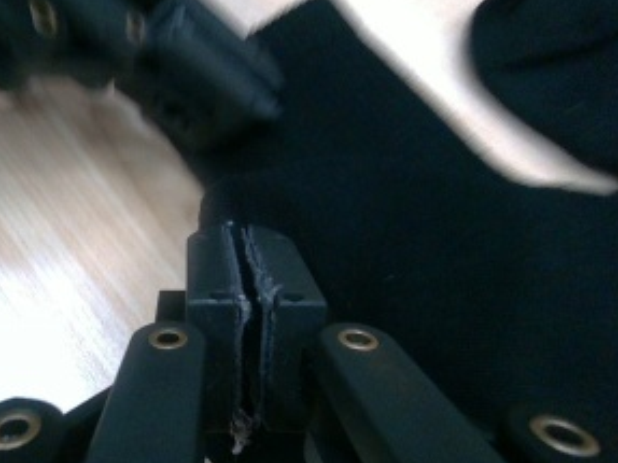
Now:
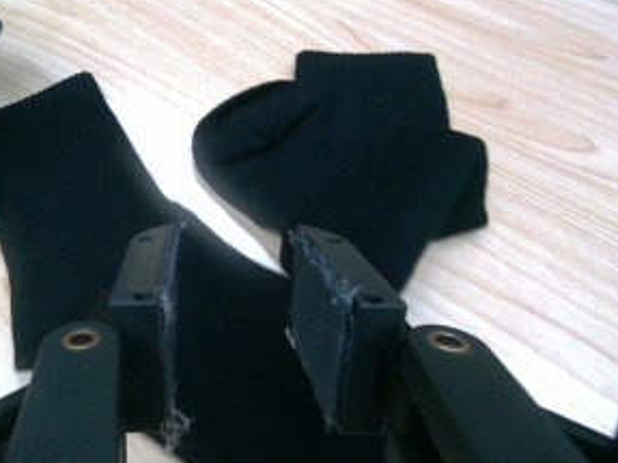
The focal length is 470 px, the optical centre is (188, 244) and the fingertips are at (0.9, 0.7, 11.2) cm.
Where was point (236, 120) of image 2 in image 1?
[539, 5]
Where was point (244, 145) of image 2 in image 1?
[553, 41]
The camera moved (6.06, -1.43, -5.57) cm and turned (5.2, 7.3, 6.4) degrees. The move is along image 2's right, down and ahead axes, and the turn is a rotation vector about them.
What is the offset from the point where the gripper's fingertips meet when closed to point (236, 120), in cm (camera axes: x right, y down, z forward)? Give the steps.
Match in image 1: (539, 5)
Lens distortion: small
With the camera's turn undone = (539, 5) rotated by (-5.2, -7.3, -6.4) degrees = (419, 42)
Shift in x = 419 - 236 = 183 px
Pixels from centre = 419 - 188 = 231 px
Depth = (focal length · move right - pixels from centre · move ahead) / shift = (470 · 6.06 - 231 · (-5.57)) / 183 = (2848.2 - (-1286.67)) / 183 = 4134.87 / 183 = 22.6 cm
Right of the camera = (x - centre x) · depth / focal length = (236 - 188) · 22.6 / 470 = 2.3 cm
Down from the camera = (y - centre y) · depth / focal length = (120 - 244) · 22.6 / 470 = -6.0 cm
Offset = (right, down, depth) - fingertips = (2.3, -6.0, 22.6) - (0.9, 0.7, 11.2) = (1.4, -6.7, 11.4) cm
Would the fingertips close on that exact spot? no
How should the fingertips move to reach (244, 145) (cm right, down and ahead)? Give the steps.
Match in image 1: (553, 41)
Lens distortion: small
With the camera's turn undone = (553, 41) rotated by (-5.2, -7.3, -6.4) degrees = (436, 72)
Shift in x = 436 - 244 = 192 px
Pixels from centre = 436 - 188 = 248 px
Depth = (focal length · move right - pixels from centre · move ahead) / shift = (470 · 6.06 - 248 · (-5.57)) / 192 = (2848.2 - (-1381.36)) / 192 = 4229.56 / 192 = 22.0 cm
Right of the camera = (x - centre x) · depth / focal length = (244 - 188) · 22.0 / 470 = 2.6 cm
Down from the camera = (y - centre y) · depth / focal length = (145 - 244) · 22.0 / 470 = -4.6 cm
Offset = (right, down, depth) - fingertips = (2.6, -4.6, 22.0) - (0.9, 0.7, 11.2) = (1.7, -5.3, 10.8) cm
Would the fingertips close on that exact spot? no
